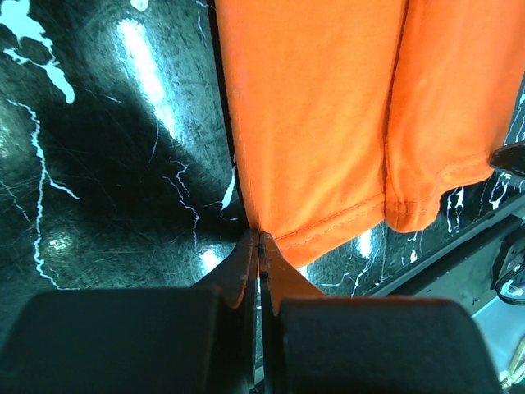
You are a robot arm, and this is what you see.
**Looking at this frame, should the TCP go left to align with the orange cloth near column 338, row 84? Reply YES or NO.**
NO.

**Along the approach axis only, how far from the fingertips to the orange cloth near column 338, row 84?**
1.8 inches.

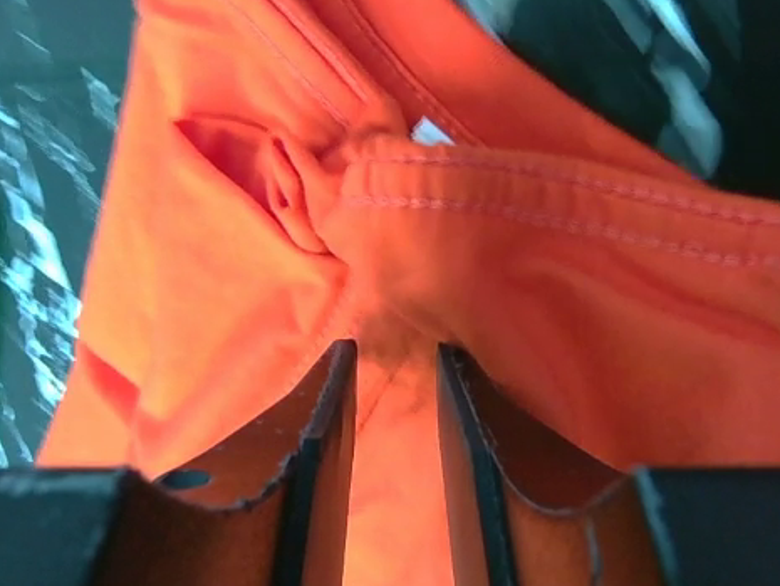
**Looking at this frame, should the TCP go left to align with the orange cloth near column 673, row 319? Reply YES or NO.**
NO.

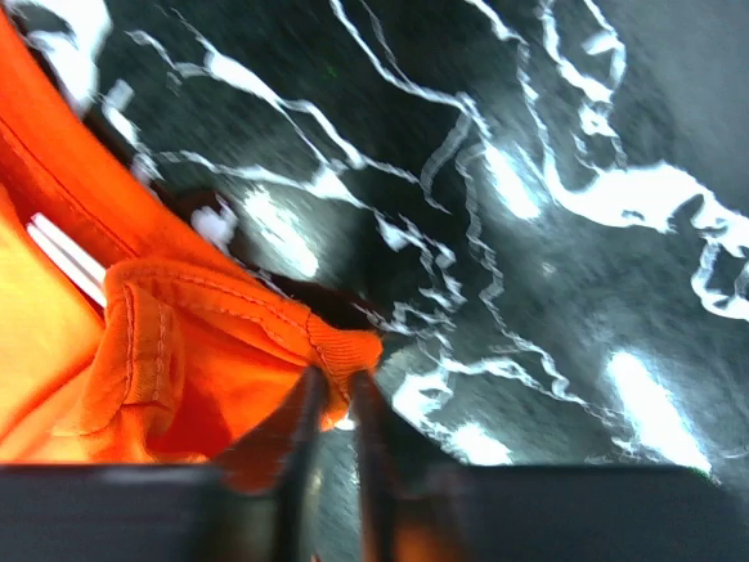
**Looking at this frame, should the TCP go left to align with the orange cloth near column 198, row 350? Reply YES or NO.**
YES.

